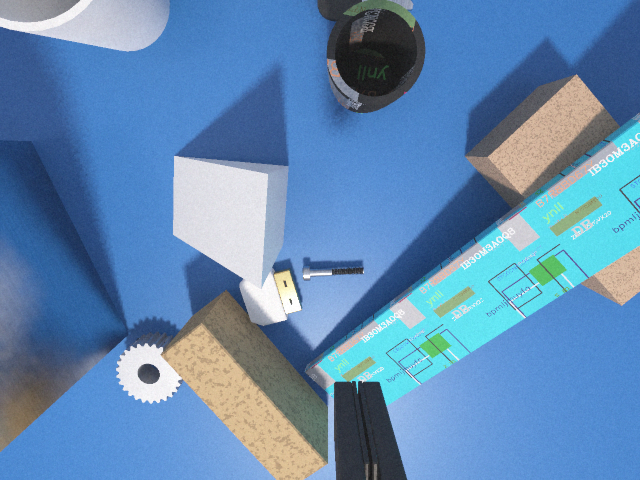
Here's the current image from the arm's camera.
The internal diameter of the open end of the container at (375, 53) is 0.034 m.
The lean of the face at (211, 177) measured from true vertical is 39 degrees.
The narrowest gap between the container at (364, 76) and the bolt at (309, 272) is 0.088 m.
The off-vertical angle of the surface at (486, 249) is 77 degrees.
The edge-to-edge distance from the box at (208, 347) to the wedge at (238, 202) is 0.032 m.
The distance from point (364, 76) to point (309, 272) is 0.115 m.
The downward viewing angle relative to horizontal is 78 degrees.
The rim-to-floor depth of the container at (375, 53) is 0.059 m.
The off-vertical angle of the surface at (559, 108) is 90 degrees.
